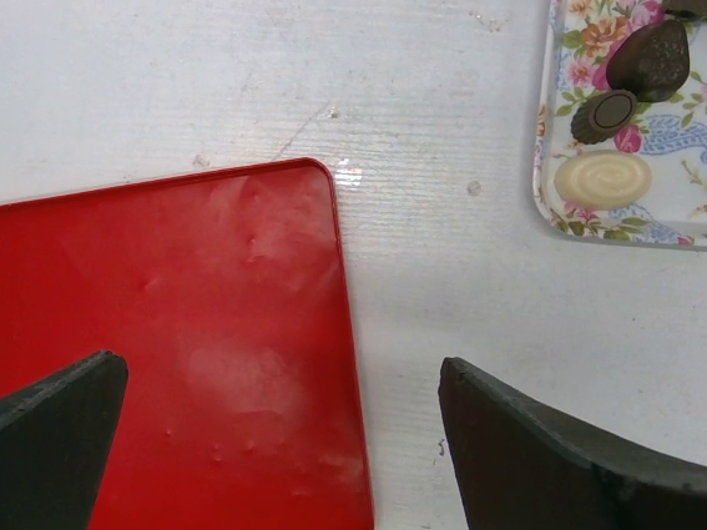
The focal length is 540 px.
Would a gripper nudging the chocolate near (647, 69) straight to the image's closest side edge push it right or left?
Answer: right
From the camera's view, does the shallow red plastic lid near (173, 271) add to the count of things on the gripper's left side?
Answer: yes
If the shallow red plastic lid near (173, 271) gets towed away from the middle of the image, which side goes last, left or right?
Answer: right
